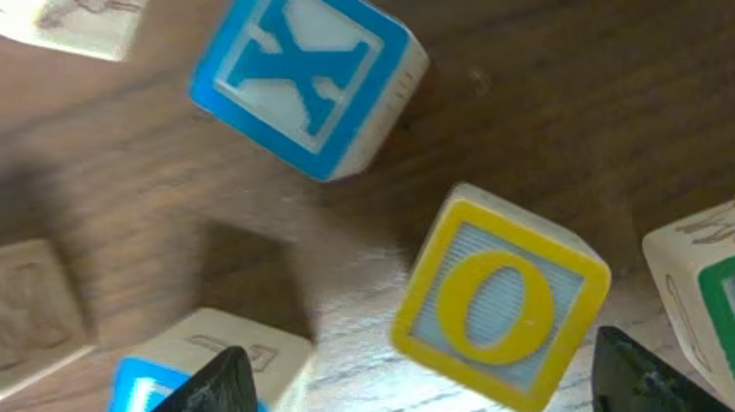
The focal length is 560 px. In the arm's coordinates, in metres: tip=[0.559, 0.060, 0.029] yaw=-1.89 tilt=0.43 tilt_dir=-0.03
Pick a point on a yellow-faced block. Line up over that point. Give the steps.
Yellow-faced block: at (509, 284)
Where the gripper would land: (406, 385)
Error right in the image: about 0.017 m
Error up in the image: about 0.018 m
Image right, in the arm's axes = (cos(yaw), sin(yaw)) = (cos(-1.89), sin(-1.89)) = (-0.314, -0.949)
Image up, in the arm's axes = (-sin(yaw), cos(yaw)) = (0.949, -0.314)
Move = error right * image right + error up * image up = 0.017 * (-0.314, -0.949) + 0.018 * (0.949, -0.314) = (0.012, -0.022) m
Target = tip + move = (0.559, 0.060) + (0.012, -0.022) = (0.571, 0.038) m
Distance to move = sqrt(0.012^2 + (-0.022)^2) = 0.025 m
Lined up before the move (within 0.02 m)? 0.025 >= 0.02, so no
